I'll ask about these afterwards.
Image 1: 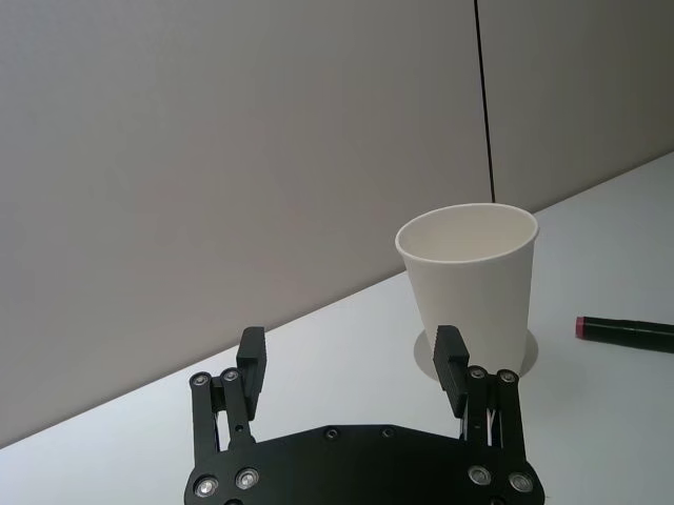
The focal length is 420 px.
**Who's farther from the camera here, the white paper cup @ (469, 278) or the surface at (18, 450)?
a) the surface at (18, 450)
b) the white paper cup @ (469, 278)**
a

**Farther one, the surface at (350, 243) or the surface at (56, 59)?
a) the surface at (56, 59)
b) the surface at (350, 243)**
b

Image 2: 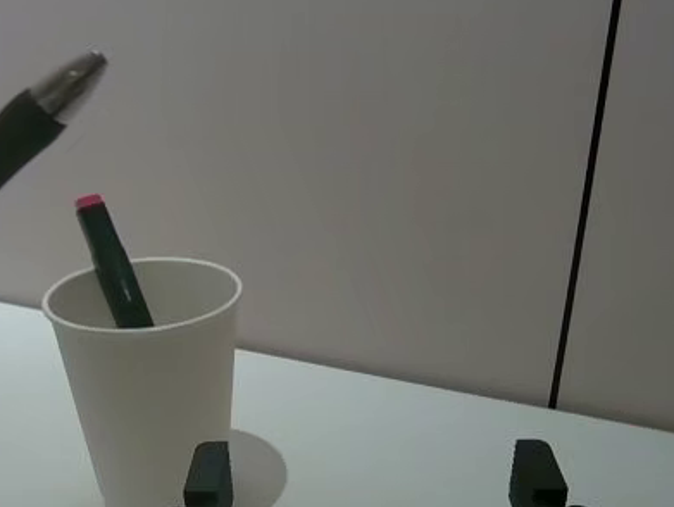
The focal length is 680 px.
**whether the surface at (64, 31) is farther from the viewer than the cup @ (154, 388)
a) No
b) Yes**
b

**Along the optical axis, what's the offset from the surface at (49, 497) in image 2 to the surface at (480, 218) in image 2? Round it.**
3 in.

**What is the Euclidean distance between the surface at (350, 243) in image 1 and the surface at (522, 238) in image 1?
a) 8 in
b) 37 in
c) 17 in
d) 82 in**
a

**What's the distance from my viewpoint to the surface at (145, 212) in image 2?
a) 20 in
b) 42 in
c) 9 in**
a

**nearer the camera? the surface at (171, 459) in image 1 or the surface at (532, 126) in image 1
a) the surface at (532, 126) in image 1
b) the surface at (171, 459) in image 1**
b

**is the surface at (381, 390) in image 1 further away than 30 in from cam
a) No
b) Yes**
a

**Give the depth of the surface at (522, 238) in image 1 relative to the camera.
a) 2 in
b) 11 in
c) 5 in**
b

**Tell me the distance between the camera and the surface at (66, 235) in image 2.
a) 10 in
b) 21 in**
b

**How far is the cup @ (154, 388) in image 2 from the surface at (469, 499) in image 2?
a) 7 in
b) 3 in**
a

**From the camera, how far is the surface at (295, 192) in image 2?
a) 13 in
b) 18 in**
b

